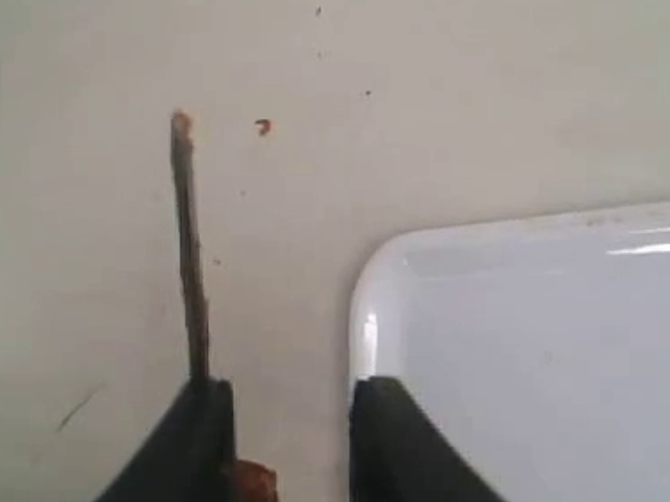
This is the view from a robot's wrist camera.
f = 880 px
<question>Pixel (528, 444) or the skewer seen at (193, 269): which one is nearer the camera? Answer in a sentence.</question>
<answer>Checking pixel (528, 444) against the skewer seen at (193, 269), the one with less depth is pixel (528, 444).</answer>
<question>Pixel (273, 380) and the tray seen at (608, 396): which of them is farther from the lens? Answer in a sentence.</question>
<answer>Of pixel (273, 380) and the tray seen at (608, 396), the one farther from the camera is pixel (273, 380).</answer>
<question>How far away from the viewer does pixel (448, 331) sit? Report lengths in cm. Answer in a sentence.</question>
<answer>In this image, the depth of pixel (448, 331) is roughly 30.3 centimetres.</answer>
<question>Pixel (480, 444) nearer to the lens than pixel (271, 278)? Reply YES or NO.</question>
<answer>YES</answer>
